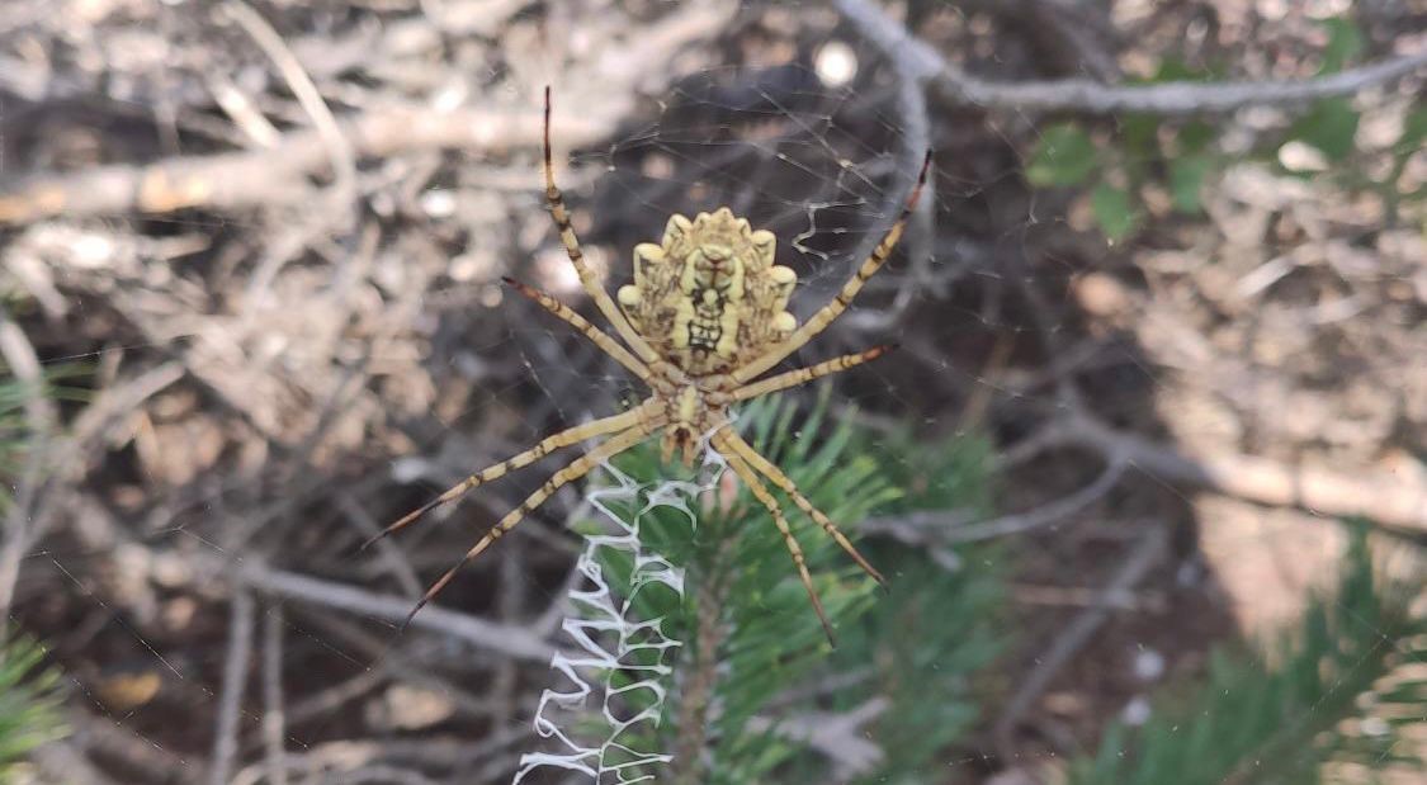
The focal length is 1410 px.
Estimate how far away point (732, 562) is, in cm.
10.9
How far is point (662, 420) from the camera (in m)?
0.12
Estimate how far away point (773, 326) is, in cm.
12.1
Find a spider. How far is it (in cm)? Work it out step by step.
Location: (688, 362)
Opposite edges: (410, 614), (927, 156)
Size in the image = √((927 - 410)² + (614 - 156)²) = 691 px
Real size ≈ 6.0 cm
Distance = focal length × real size / size in the image = 1410 × 6.0 / 691 = 12.2 cm
